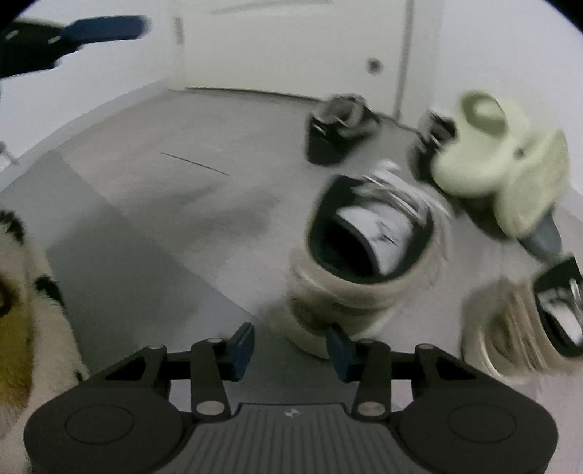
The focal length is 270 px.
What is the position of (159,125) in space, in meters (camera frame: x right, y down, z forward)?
(-0.363, -0.323, 0.599)

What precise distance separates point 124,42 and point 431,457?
1204 mm

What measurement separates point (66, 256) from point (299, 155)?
1.330 ft

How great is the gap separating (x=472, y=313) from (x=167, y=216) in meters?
0.382

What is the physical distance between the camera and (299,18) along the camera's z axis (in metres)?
0.507

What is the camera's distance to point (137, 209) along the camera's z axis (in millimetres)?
350

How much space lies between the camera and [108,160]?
471 millimetres

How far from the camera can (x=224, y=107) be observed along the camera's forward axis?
0.685 metres

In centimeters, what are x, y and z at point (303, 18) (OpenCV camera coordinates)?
(1.1, -56.9, 50.5)

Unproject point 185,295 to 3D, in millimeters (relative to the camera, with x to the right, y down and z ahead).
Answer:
(-111, 43, 252)

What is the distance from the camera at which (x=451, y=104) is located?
0.467m

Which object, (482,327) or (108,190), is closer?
(482,327)

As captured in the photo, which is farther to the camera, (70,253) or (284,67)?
(284,67)

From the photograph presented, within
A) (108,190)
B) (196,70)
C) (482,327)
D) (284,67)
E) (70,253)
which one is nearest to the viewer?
(482,327)

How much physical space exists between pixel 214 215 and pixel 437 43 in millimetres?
541

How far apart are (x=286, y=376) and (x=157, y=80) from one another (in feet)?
3.798

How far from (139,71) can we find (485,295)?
1.219 metres

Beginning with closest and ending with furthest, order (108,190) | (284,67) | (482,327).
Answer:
1. (482,327)
2. (108,190)
3. (284,67)

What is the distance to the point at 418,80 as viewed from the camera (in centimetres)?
46.6

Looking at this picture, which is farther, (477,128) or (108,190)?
(108,190)

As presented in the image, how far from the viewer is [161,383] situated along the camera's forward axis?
67 millimetres

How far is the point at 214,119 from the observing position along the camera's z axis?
0.604 m

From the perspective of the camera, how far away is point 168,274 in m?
0.269
